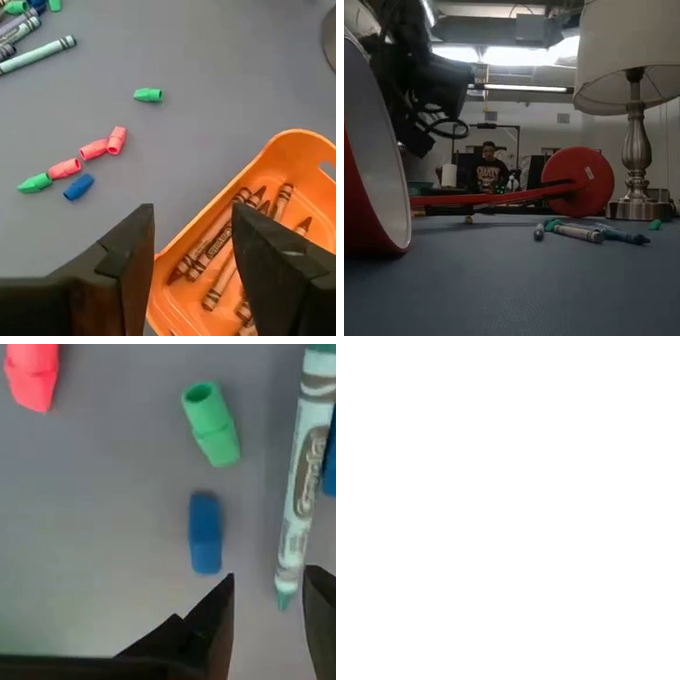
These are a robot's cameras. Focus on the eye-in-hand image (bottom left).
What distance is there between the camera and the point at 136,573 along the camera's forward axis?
0.140 metres

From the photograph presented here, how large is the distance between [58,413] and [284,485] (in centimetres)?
6.8

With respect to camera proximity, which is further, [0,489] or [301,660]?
[301,660]

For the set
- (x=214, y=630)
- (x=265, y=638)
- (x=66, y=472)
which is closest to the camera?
(x=214, y=630)

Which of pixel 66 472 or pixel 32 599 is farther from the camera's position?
pixel 32 599

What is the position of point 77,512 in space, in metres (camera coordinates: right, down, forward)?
(-0.029, 0.000, 0.129)

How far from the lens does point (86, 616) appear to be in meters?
0.157

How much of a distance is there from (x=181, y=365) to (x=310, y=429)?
37 mm

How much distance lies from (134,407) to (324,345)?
52mm

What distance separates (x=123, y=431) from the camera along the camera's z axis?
0.362ft

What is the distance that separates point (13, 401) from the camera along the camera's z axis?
11.1 centimetres

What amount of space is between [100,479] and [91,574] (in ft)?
0.133

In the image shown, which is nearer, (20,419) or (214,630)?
(214,630)

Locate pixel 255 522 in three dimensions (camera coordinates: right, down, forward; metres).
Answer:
(0.029, 0.003, 0.120)

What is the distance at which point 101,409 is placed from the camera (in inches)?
4.26

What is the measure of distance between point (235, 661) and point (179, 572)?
56 millimetres

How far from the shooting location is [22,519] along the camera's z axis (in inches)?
5.26

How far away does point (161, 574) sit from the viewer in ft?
0.454

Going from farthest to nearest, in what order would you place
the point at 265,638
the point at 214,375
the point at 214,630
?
the point at 265,638 → the point at 214,375 → the point at 214,630

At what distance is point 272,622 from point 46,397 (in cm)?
11.1

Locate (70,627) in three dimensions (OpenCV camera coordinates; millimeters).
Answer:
(-39, 47, 161)

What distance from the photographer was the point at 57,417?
0.112 meters

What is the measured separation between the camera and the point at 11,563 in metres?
0.145
